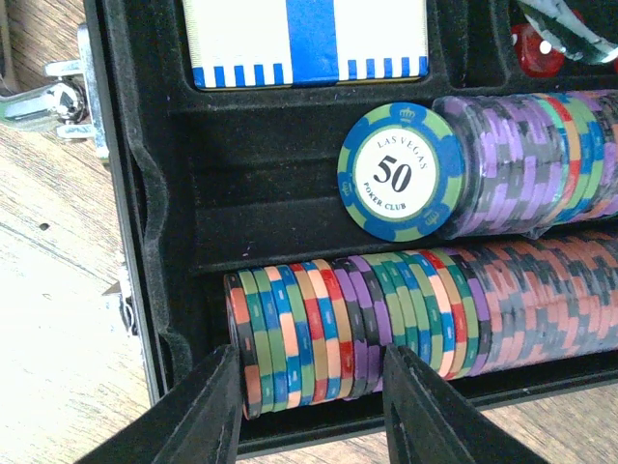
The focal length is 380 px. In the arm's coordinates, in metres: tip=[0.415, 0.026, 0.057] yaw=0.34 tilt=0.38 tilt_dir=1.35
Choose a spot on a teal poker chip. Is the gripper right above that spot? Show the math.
Teal poker chip: at (402, 168)
Spot straight below the gripper: (313, 368)
Offset right in the picture ≈ 0.027 m
Offset up in the picture ≈ 0.051 m
Picture right, in the arm's axes = (cos(yaw), sin(yaw)) = (cos(0.34), sin(0.34)) = (0.943, 0.333)
Picture up, in the arm's axes = (-sin(yaw), cos(yaw)) = (-0.333, 0.943)
Move = offset right × picture right + offset up × picture up = 0.027 × (0.943, 0.333) + 0.051 × (-0.333, 0.943) = (0.008, 0.057) m
New position = tip + move = (0.415, 0.026) + (0.008, 0.057) = (0.423, 0.083) m
Distance to move = √(0.008² + 0.057²) = 0.058 m
Lined up (within 0.02 m)? 0.058 ≥ 0.02, so no
